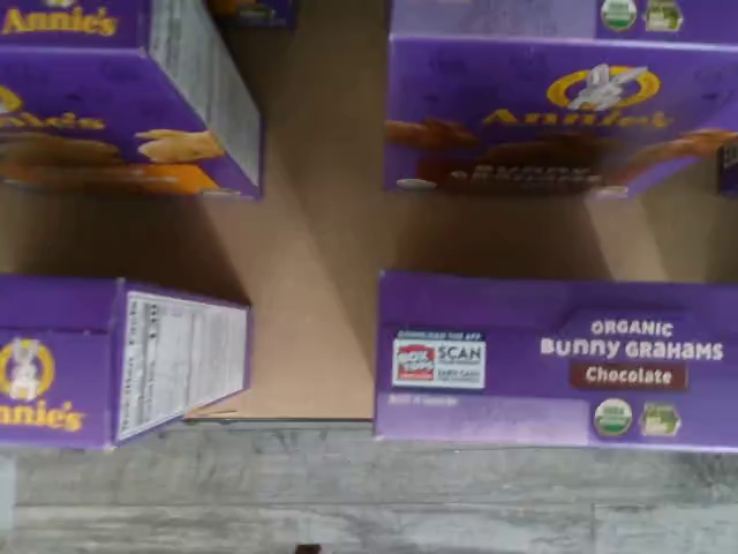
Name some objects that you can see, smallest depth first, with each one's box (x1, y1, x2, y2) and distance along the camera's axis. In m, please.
purple cracker box: [375, 272, 738, 451], 0.186 m
purple cracker box: [0, 275, 251, 449], 0.187 m
purple cracker box: [0, 0, 263, 197], 0.234 m
purple cracker box: [385, 0, 738, 197], 0.240 m

